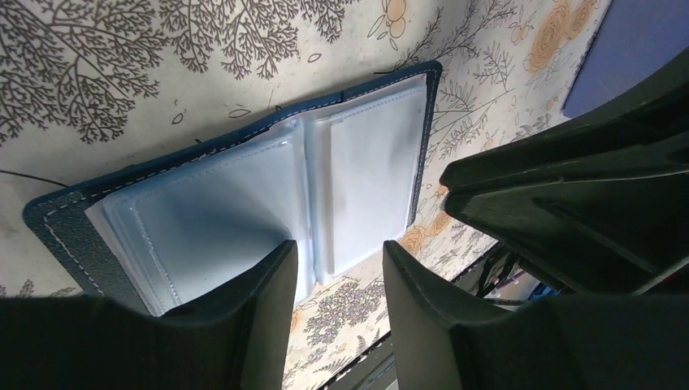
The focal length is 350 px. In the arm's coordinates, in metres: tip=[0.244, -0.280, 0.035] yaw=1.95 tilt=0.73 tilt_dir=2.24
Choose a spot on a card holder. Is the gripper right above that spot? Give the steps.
Card holder: pixel (297, 179)
Where the gripper would land: (324, 228)
Offset right in the image: about -0.009 m
Offset up in the image: about 0.031 m
Image right, in the arm's axes = (cos(yaw), sin(yaw)) = (cos(1.95), sin(1.95)) = (-0.370, 0.929)
Image up, in the arm's axes = (-sin(yaw), cos(yaw)) = (-0.929, -0.370)
Move = offset right * image right + offset up * image up = -0.009 * (-0.370, 0.929) + 0.031 * (-0.929, -0.370) = (-0.025, -0.020) m
Target = tip + move = (0.244, -0.280) + (-0.025, -0.020) = (0.219, -0.300) m
Distance to move = sqrt((-0.025)^2 + (-0.020)^2) = 0.032 m
Lined up (within 0.02 m)? 0.032 >= 0.02, so no
